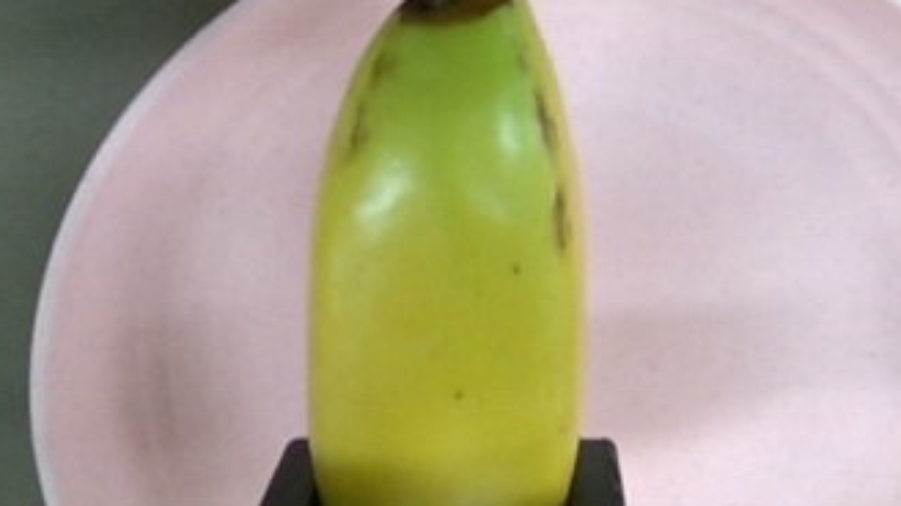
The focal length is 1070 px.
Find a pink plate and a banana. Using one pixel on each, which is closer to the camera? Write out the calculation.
Pink plate: at (817, 243), depth ≈ 20.8 cm
Banana: at (446, 270), depth ≈ 12.4 cm
Depths: 12.4 < 20.8
Closer: banana
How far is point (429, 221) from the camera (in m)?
0.124
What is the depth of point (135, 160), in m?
0.189
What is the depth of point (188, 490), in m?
0.213
